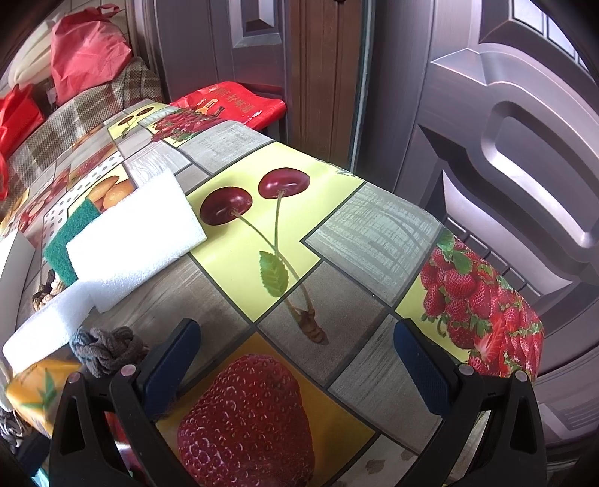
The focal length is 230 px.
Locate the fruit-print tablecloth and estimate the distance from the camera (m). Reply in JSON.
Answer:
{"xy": [337, 240], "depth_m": 0.137}

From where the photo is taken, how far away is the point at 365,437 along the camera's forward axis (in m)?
0.079

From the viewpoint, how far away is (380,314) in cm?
11.1

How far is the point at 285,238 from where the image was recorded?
0.140m

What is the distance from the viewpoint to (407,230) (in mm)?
138

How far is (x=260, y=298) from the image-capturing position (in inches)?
4.69

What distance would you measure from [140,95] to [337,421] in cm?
79.7

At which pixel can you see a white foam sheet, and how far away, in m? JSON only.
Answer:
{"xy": [131, 232], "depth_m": 0.109}

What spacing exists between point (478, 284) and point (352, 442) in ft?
0.389

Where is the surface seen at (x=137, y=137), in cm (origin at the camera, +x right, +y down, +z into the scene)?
(-24.2, -17.6, 25.5)

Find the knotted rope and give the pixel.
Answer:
[105,348]

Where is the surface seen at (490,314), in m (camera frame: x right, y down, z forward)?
(0.120, 0.038, 0.102)

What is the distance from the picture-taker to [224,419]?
8.5 cm

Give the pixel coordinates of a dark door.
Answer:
(505,130)

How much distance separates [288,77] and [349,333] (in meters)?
0.552

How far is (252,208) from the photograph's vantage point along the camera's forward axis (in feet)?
0.517

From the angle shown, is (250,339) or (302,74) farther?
(302,74)

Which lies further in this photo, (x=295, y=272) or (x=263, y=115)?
(x=263, y=115)

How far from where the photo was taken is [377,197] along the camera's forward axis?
0.509ft

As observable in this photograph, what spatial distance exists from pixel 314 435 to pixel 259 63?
0.693m

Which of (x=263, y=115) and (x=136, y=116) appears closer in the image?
(x=136, y=116)
